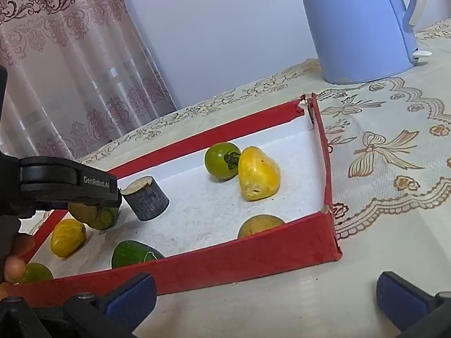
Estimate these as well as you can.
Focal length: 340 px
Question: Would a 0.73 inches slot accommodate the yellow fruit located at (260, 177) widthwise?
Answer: No.

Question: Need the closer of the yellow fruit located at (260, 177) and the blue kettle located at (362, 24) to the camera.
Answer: The yellow fruit.

